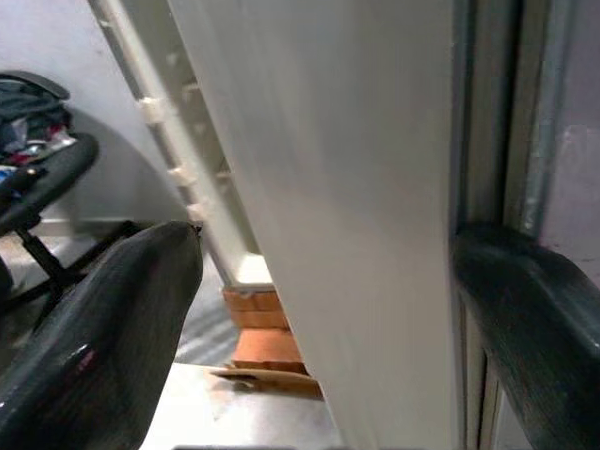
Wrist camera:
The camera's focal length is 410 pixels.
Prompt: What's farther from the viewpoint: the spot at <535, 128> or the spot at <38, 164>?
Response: the spot at <38, 164>

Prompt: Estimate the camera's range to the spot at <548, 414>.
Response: 0.067 m

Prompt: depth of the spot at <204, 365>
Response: 1.009 m

